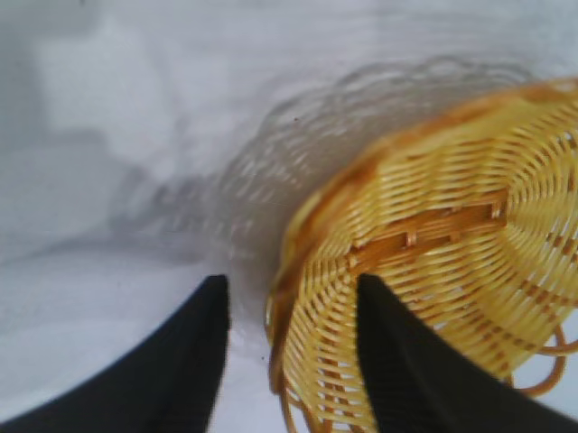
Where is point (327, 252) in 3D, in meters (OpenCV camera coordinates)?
(0.011, 0.016, 0.156)

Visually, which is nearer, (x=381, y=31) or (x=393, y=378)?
(x=393, y=378)

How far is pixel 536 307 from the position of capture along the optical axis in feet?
0.64

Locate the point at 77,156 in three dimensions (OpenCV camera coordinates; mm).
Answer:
(-60, -13, 130)

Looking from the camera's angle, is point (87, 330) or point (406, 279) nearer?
point (87, 330)

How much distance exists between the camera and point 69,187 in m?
0.13

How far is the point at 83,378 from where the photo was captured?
0.493ft

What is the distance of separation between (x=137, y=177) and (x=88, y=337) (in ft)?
0.18

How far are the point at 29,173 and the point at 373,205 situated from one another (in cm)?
10.4

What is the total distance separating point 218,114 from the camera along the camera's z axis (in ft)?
0.48

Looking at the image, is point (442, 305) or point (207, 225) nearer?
point (207, 225)

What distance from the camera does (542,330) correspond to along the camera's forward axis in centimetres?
19.0

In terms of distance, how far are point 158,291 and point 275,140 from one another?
2.50 inches

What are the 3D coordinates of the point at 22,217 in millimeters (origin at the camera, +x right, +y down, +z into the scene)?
(-75, 4, 129)

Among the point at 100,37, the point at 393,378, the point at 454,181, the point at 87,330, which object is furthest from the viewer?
the point at 454,181

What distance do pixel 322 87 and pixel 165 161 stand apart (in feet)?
0.19

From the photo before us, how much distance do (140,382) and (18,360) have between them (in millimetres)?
90

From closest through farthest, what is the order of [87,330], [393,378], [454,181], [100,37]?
1. [393,378]
2. [100,37]
3. [87,330]
4. [454,181]

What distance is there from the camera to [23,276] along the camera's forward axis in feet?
0.44

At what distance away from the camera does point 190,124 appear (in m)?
0.14

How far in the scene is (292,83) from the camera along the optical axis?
5.98 inches

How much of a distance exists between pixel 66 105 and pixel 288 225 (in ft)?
0.26

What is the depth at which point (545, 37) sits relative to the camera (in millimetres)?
195
